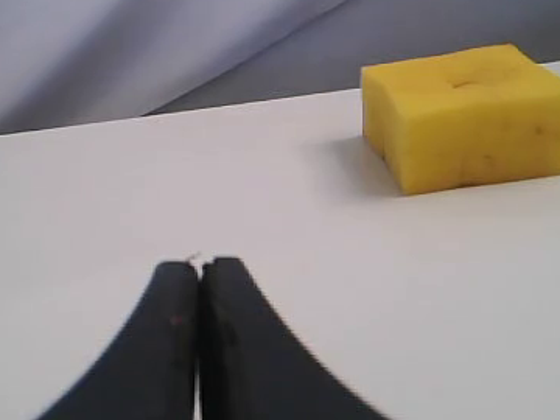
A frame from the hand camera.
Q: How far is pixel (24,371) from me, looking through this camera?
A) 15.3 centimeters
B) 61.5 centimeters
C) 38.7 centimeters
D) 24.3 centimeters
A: C
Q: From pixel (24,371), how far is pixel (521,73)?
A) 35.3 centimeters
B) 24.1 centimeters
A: A
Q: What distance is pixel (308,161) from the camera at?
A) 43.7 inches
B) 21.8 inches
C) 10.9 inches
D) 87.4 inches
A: B
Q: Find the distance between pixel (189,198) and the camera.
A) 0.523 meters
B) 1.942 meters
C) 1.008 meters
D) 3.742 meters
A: A
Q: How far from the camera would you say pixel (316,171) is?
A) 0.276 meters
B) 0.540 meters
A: B
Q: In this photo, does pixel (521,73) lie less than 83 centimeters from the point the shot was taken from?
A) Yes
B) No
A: A
